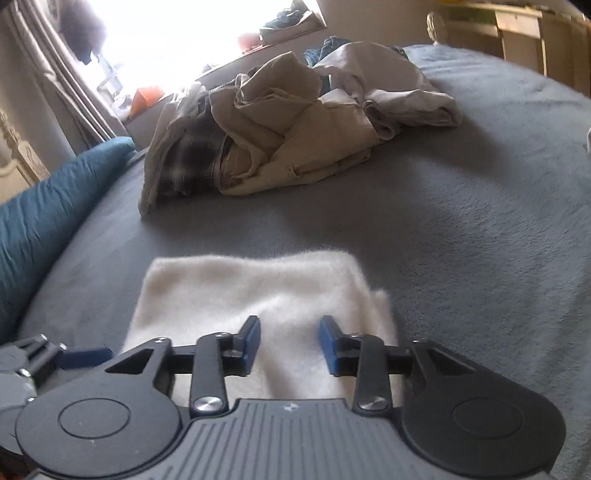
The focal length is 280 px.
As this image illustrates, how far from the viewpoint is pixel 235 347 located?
0.092 m

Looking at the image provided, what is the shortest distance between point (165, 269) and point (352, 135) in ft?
0.848

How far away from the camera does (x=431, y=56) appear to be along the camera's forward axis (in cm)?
65.1

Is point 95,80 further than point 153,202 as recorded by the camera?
Yes

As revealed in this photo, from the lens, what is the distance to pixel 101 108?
1378 mm

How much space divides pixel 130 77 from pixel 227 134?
2473 millimetres

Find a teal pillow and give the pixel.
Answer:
(41, 223)

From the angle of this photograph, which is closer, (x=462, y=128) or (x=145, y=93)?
(x=462, y=128)

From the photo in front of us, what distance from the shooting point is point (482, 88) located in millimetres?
400

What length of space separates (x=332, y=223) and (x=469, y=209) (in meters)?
0.140

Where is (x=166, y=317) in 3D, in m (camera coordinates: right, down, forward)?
(-0.101, 0.060, 0.196)

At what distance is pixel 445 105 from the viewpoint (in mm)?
291

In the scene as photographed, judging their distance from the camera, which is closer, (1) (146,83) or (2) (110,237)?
(2) (110,237)

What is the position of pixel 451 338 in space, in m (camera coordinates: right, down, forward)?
(0.107, 0.066, 0.161)

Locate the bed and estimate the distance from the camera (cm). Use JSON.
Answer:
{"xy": [293, 217], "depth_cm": 31.4}

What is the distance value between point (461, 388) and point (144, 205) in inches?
22.10

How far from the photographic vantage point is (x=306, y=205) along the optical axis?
0.321 m

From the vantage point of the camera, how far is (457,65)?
544 mm

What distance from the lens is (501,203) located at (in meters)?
0.215
